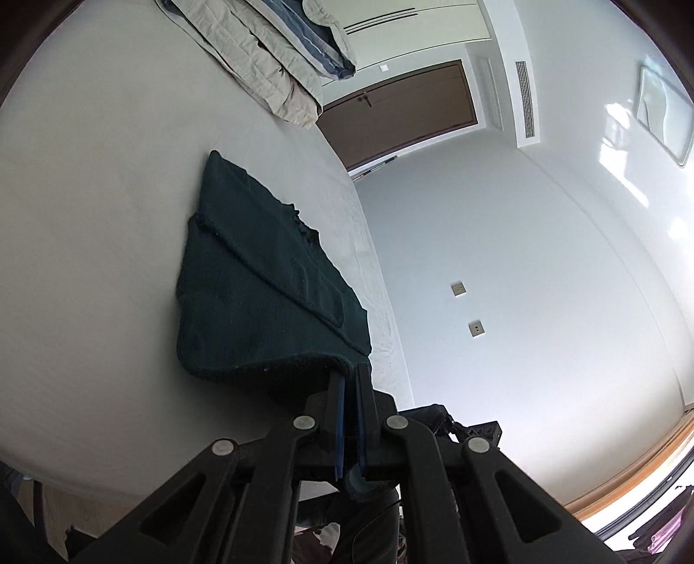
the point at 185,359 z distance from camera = 0.2m
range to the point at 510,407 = 1.3m
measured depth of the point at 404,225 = 2.3m
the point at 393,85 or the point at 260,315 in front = The point at 260,315
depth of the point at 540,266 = 1.5m
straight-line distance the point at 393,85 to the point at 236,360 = 3.0m
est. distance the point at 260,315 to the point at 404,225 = 2.2m
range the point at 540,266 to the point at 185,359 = 2.0m
